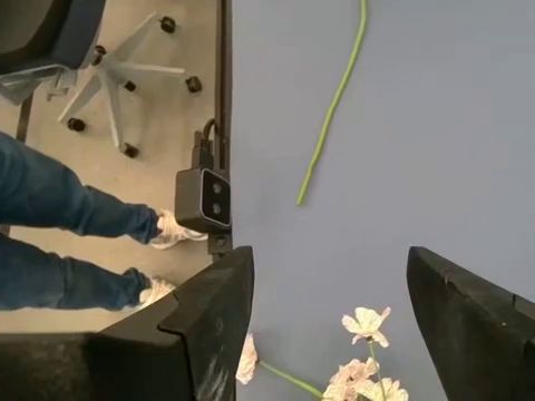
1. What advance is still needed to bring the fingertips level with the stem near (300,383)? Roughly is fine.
I'd say 11 cm.
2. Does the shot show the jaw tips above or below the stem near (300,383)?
The jaw tips appear above the stem near (300,383) in the shot.
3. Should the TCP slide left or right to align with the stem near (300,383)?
Should be left.
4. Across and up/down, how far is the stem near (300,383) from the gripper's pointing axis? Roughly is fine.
The gripper should go 1 cm to the left and 17 cm down.
